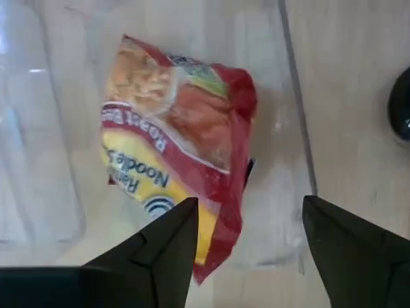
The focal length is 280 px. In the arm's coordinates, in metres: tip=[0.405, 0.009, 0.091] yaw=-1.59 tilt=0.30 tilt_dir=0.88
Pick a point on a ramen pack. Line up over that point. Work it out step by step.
Ramen pack: at (174, 146)
Going straight down, the gripper lands at: (268, 162)
Gap right in the image ≈ -0.039 m
Gap up in the image ≈ 0.019 m
Image right, in the arm's axes = (cos(yaw), sin(yaw)) = (cos(-1.59), sin(-1.59)) = (-0.019, -1.000)
Image up, in the arm's axes = (-sin(yaw), cos(yaw)) = (1.000, -0.019)
Move = gap right · image right + gap up · image up = -0.039 · (-0.019, -1.000) + 0.019 · (1.000, -0.019) = (0.020, 0.039) m
New position = tip + move = (0.405, 0.009) + (0.020, 0.039) = (0.425, 0.048) m
Distance to move = √(0.020² + 0.039²) = 0.044 m
Lined up already (within 0.02 m)? 0.044 ≥ 0.02, so no
